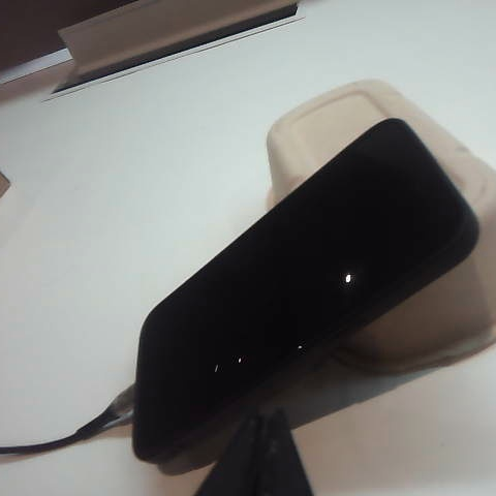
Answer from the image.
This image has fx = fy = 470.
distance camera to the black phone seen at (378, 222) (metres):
0.172
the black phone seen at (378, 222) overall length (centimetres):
16.1
